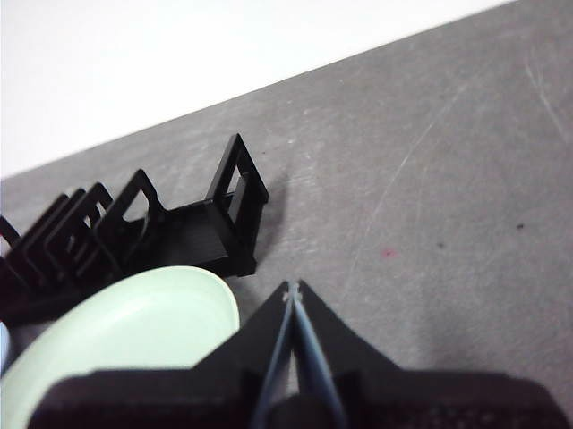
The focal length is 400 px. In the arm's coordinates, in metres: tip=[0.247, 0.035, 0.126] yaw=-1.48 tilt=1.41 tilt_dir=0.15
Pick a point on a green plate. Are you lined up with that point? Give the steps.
Green plate: pixel (162, 317)
Spot straight below the gripper: below the picture
Error right in the picture ≈ -0.147 m
Error up in the picture ≈ 0.131 m
Picture right, in the arm's axes = (cos(yaw), sin(yaw)) = (cos(-1.48), sin(-1.48)) = (0.091, -0.996)
Picture up, in the arm's axes = (-sin(yaw), cos(yaw)) = (0.996, 0.091)
Move = error right * picture right + error up * picture up = -0.147 * (0.091, -0.996) + 0.131 * (0.996, 0.091) = (0.117, 0.158) m
Target = tip + move = (0.247, 0.035) + (0.117, 0.158) = (0.364, 0.193) m
Length of the move = sqrt(0.117^2 + 0.158^2) = 0.197 m
Lined up (within 0.02 m)? 0.197 >= 0.02, so no
